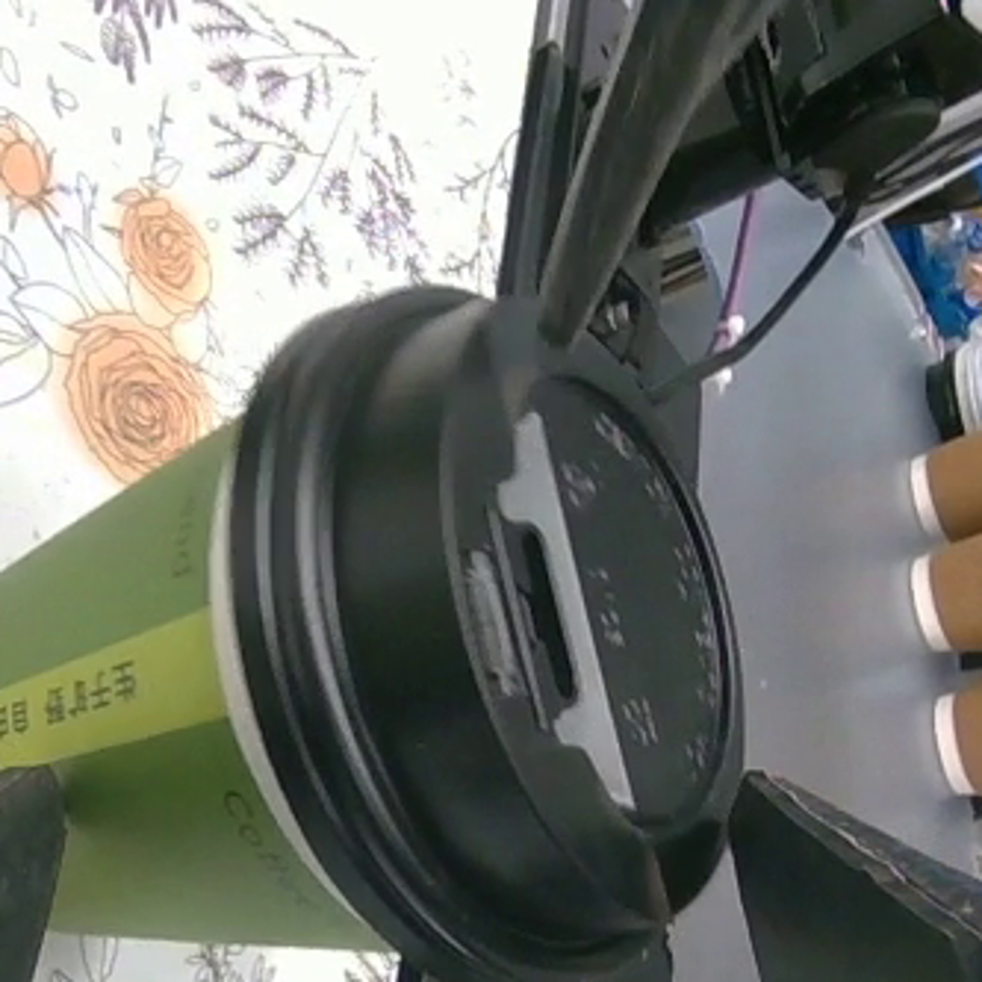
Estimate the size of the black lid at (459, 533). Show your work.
True size ≈ 8.1 cm
Opposite edges: (399, 292), (571, 979)
Size in the image = √((571 - 399)² + (979 - 292)²) = 708 px
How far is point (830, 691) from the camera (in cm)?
55.8
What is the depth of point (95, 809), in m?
0.147
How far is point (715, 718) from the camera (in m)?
0.157
